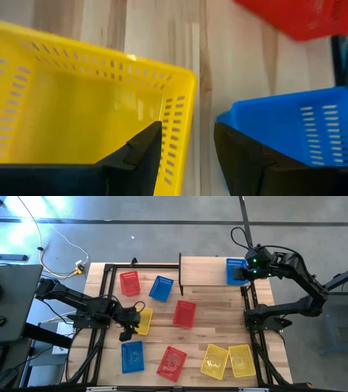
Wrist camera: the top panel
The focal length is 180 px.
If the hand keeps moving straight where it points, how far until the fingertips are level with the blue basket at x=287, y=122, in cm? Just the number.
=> 11.7
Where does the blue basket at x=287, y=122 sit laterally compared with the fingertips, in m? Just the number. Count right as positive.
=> 0.143
